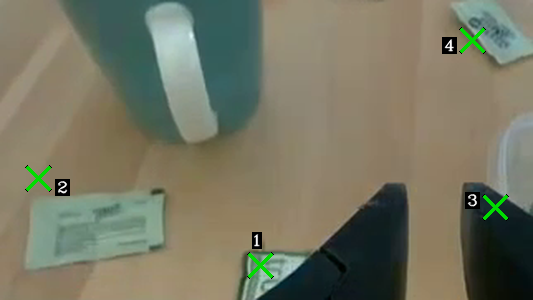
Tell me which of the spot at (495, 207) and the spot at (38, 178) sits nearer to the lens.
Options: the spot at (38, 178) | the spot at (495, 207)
the spot at (495, 207)
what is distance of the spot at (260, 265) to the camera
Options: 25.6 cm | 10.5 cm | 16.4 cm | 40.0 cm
25.6 cm
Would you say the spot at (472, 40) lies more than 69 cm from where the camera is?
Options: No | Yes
No
